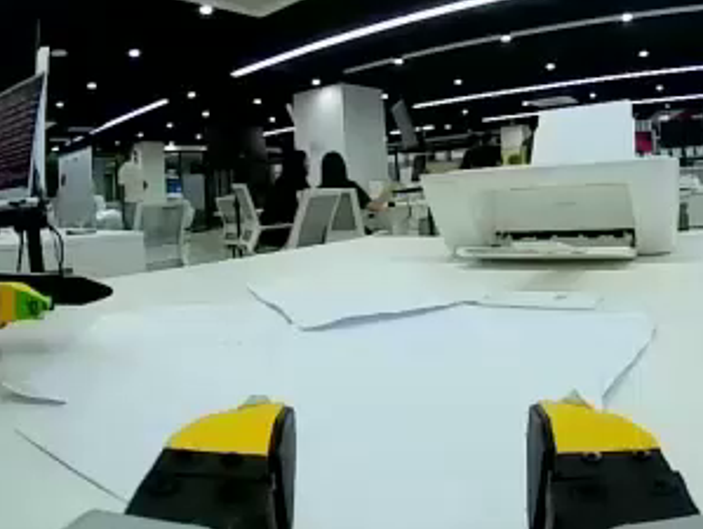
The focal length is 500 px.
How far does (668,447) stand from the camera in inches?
6.92

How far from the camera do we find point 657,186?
593mm

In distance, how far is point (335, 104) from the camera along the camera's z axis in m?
5.44

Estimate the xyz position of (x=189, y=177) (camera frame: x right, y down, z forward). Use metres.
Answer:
(-1.948, -0.979, 5.620)

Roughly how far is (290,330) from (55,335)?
253 millimetres

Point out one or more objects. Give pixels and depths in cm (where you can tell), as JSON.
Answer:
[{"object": "smaller sheet", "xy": [382, 297]}, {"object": "large sheet", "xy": [358, 414], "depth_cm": 27.0}, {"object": "white printer", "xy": [560, 205], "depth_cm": 72.2}]

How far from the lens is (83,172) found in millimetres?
3703

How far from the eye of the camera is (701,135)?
4642mm

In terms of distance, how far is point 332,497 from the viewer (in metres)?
0.19

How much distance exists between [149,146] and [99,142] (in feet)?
2.50

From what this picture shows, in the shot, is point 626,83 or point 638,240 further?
point 626,83

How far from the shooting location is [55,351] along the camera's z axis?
0.39m

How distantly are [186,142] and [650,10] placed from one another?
5488mm

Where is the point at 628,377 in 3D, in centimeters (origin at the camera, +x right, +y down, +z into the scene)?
(16.3, 7.4, 26.0)

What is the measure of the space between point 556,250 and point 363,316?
1.108 feet

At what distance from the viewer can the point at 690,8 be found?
3750 millimetres

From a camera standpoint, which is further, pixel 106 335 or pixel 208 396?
pixel 106 335

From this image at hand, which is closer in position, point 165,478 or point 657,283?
point 165,478
